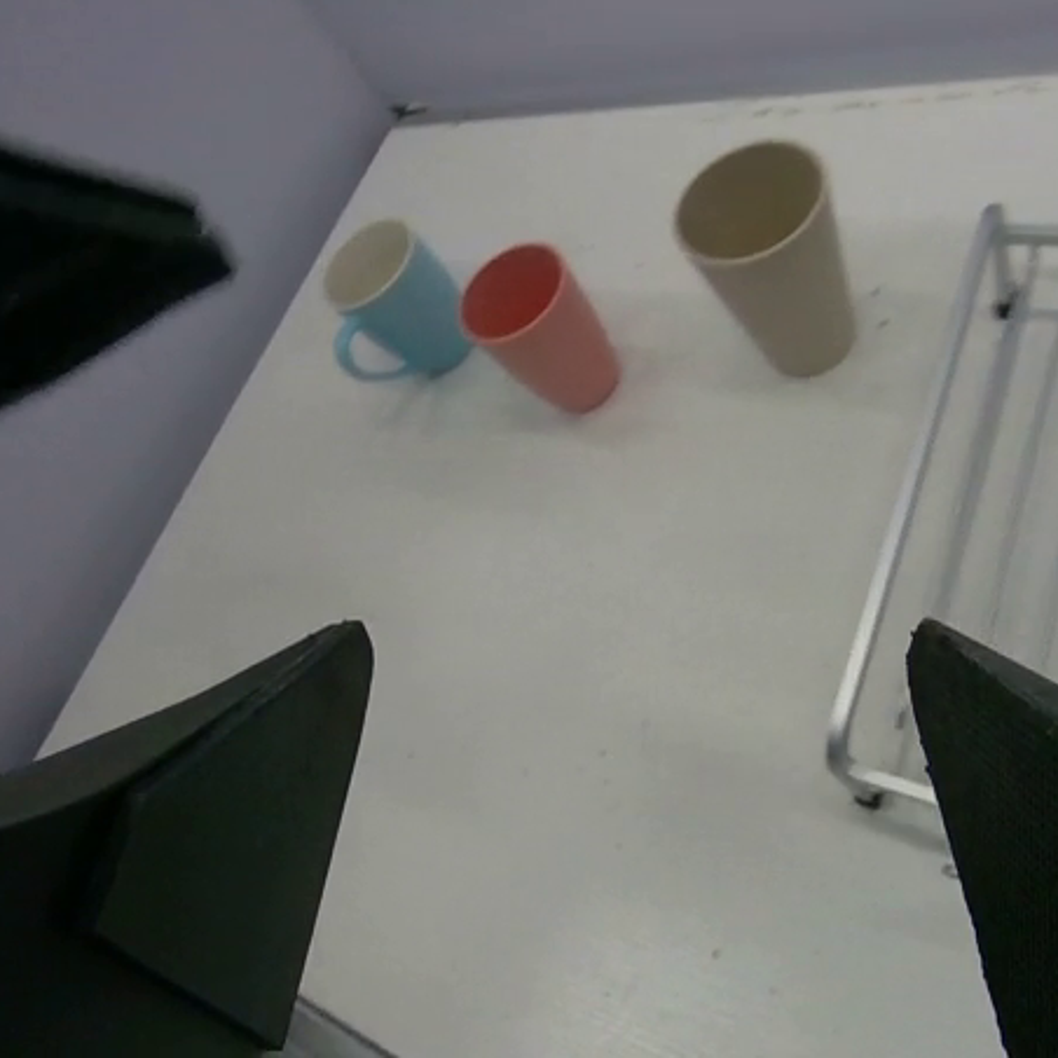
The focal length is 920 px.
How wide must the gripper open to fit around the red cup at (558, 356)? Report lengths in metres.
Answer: 0.066m
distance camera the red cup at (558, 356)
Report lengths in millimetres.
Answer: 583mm
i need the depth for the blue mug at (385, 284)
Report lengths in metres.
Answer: 0.636m
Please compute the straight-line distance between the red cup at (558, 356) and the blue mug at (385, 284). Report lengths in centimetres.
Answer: 14.8cm
